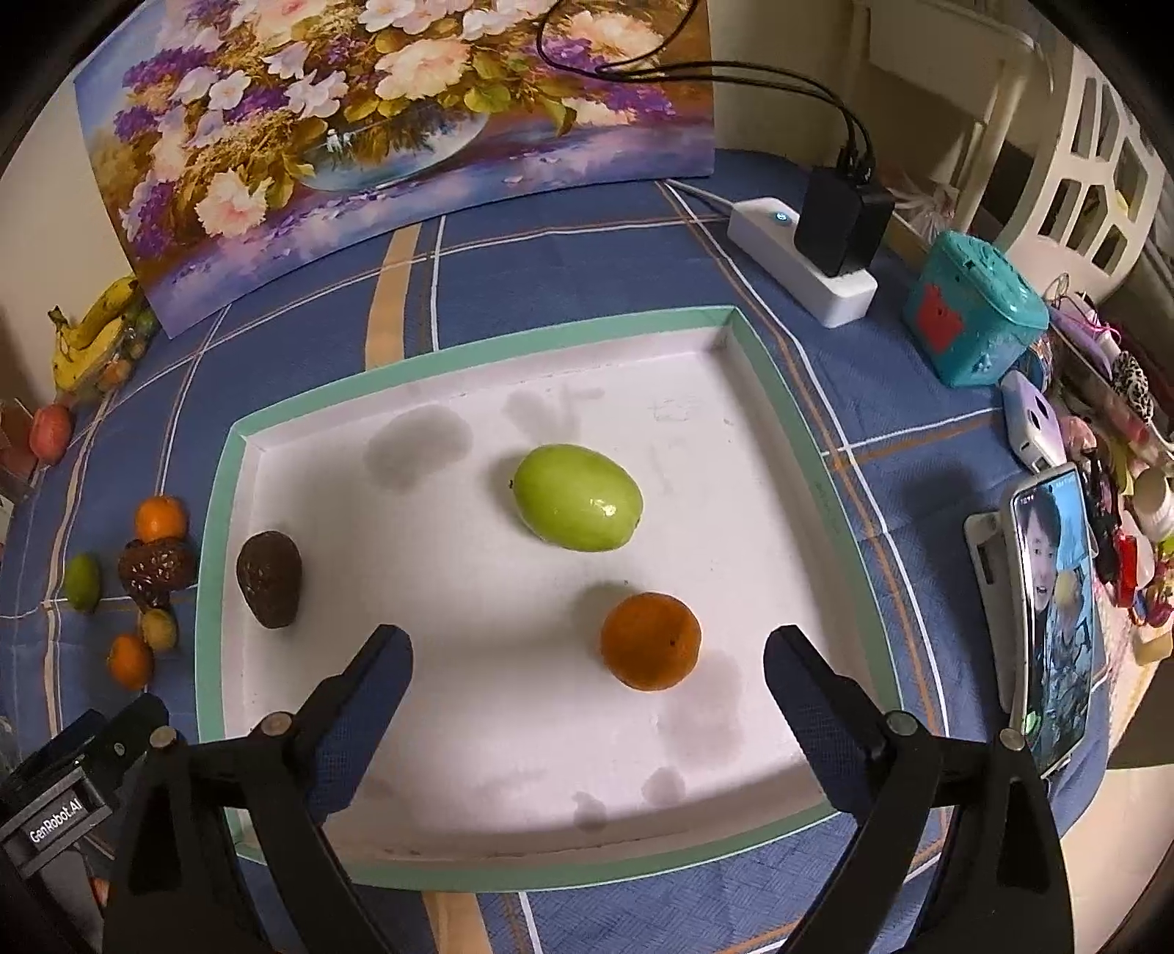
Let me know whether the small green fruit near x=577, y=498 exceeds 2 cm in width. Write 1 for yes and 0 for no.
1
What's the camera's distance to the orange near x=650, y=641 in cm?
14.0 cm
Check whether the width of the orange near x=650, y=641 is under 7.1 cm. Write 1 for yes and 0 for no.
1
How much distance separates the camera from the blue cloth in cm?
19.3 cm
